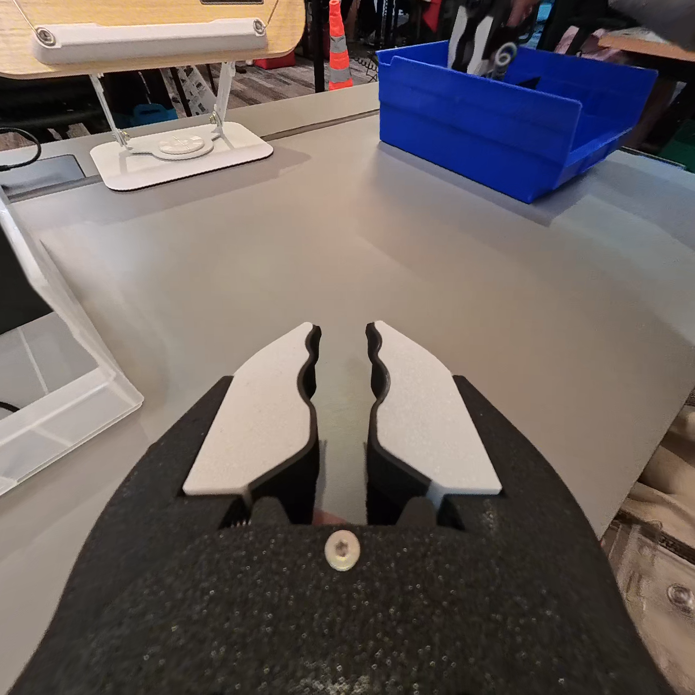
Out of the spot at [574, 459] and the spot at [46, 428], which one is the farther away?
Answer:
I think the spot at [574, 459].
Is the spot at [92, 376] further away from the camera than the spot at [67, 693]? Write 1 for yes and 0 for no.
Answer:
1
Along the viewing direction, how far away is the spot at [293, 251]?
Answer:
I'd say 11.6 inches.
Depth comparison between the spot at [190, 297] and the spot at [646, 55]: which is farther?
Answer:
The spot at [646, 55] is more distant.
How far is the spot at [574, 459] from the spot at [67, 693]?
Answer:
Best guess: 8.8 inches.
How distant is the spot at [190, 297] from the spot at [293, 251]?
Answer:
Close to 4.2 inches.
